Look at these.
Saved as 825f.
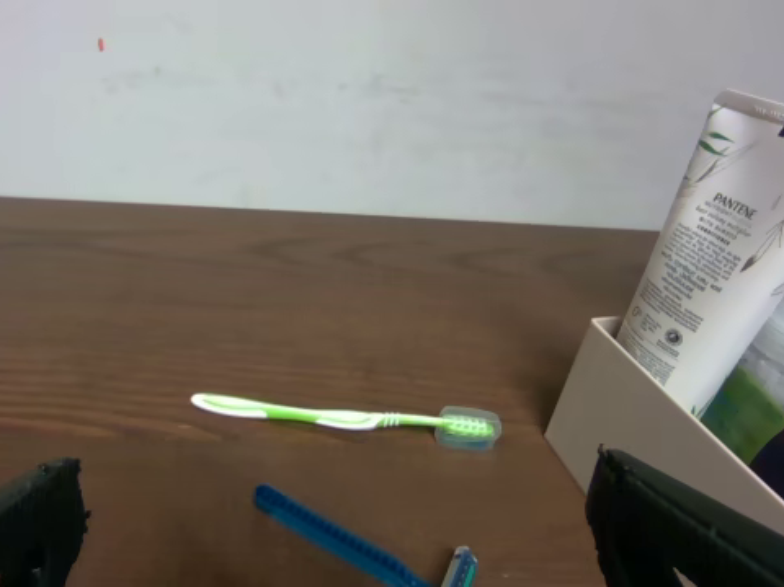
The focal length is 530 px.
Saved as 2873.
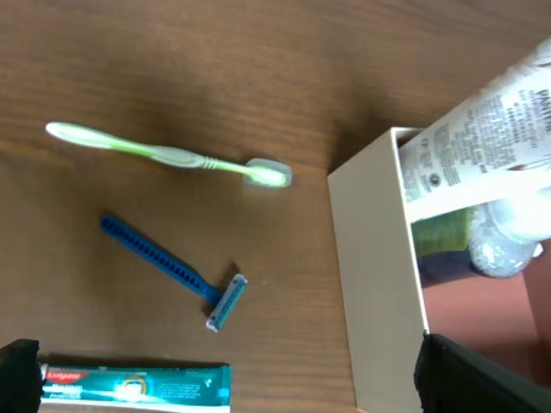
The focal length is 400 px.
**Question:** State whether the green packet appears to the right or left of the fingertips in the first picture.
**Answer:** right

